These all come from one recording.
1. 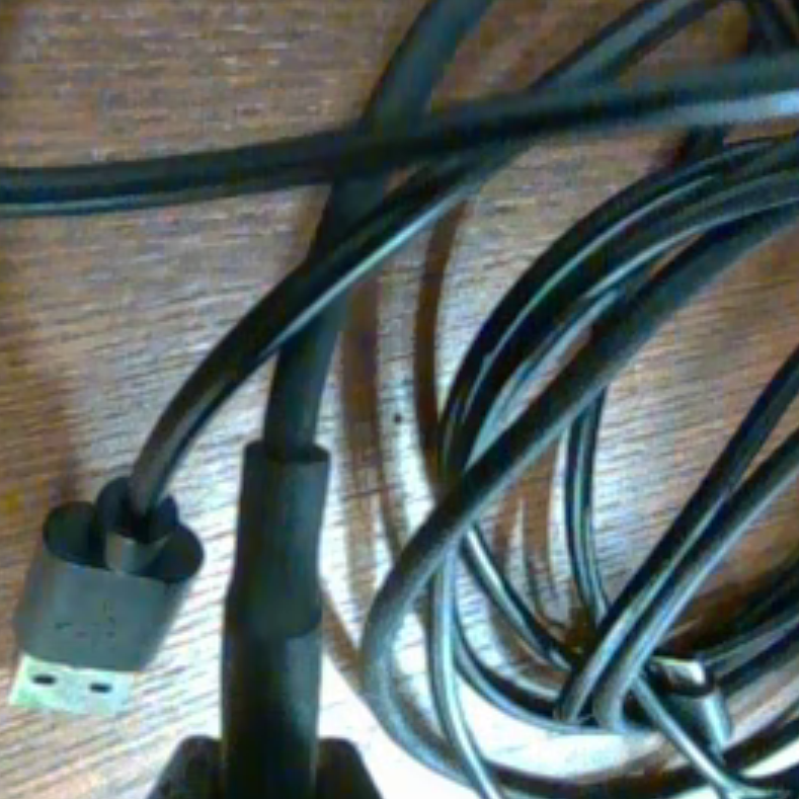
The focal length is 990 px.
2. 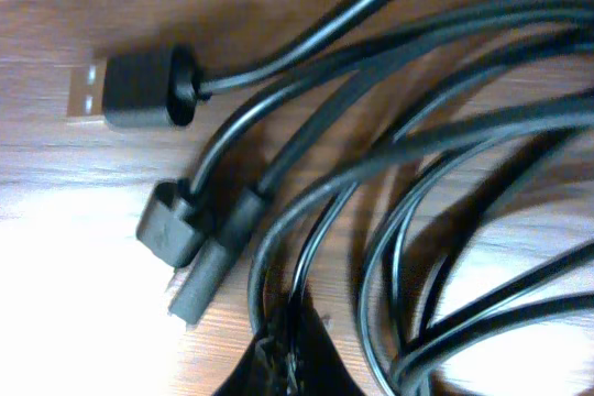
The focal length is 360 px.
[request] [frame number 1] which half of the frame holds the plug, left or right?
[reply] left
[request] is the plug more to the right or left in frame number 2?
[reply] left
